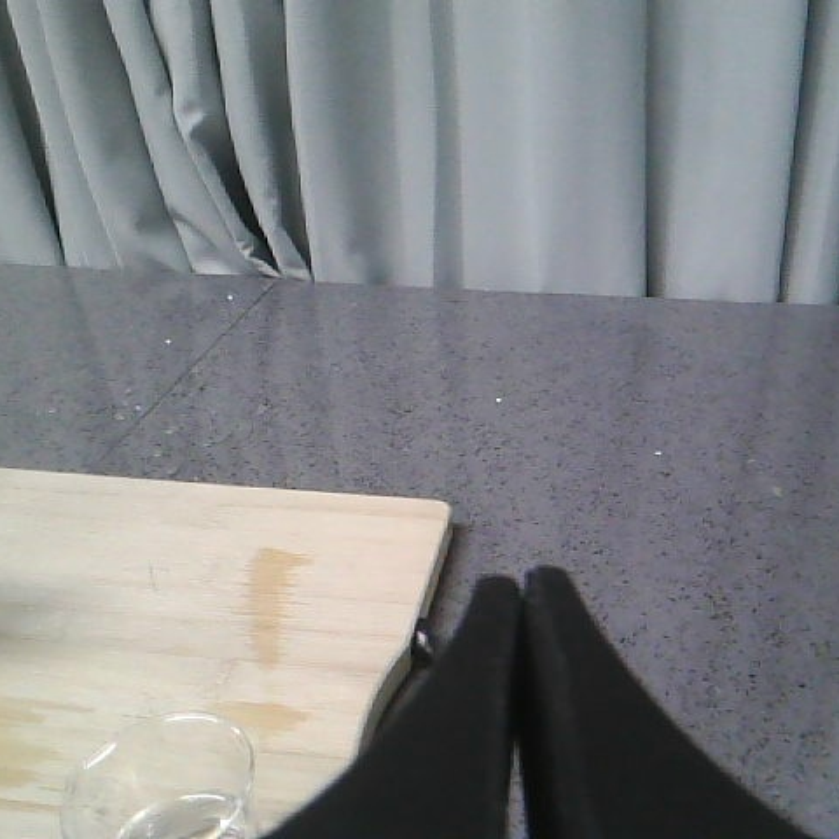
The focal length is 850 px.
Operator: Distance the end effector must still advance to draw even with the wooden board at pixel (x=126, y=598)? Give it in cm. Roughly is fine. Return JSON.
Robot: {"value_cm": 23}
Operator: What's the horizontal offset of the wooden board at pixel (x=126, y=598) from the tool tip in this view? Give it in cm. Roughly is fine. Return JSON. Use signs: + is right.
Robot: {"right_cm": -17}
